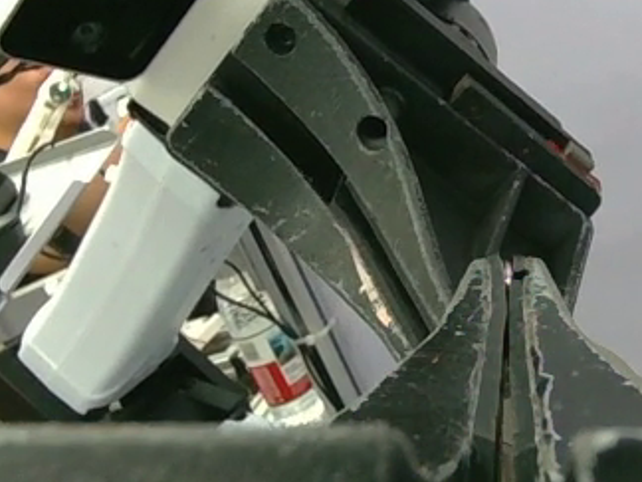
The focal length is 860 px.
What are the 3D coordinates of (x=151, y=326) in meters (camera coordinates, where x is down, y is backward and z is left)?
(0.039, -0.436, 0.076)

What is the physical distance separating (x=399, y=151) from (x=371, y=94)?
0.016 metres

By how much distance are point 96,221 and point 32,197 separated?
21.2cm

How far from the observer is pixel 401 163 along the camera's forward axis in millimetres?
197

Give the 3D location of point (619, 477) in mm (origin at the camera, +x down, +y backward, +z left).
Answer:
(9, -33, -12)

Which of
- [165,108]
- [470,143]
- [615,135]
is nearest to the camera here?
[470,143]

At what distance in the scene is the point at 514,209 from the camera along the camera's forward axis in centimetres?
21.8

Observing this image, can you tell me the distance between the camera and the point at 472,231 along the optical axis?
21.5 centimetres

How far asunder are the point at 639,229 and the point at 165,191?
40.0 cm

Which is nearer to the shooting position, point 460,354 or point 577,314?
point 460,354

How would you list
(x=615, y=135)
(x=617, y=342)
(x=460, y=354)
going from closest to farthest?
(x=460, y=354), (x=615, y=135), (x=617, y=342)

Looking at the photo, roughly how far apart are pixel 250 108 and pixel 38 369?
0.301 m

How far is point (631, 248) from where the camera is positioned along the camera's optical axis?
642 millimetres

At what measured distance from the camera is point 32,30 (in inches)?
8.65

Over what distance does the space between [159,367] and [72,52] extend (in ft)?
1.011

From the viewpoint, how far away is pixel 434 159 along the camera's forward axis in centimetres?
22.2

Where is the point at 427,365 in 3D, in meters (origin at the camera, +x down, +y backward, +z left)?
(0.014, -0.099, -0.012)

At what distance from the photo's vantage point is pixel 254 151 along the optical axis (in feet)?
0.712

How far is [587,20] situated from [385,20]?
41.2 cm

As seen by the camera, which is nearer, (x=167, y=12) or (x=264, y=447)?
(x=264, y=447)

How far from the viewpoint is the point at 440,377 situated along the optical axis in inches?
3.72

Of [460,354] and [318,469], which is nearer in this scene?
[318,469]

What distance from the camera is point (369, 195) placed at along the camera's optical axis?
0.654 ft
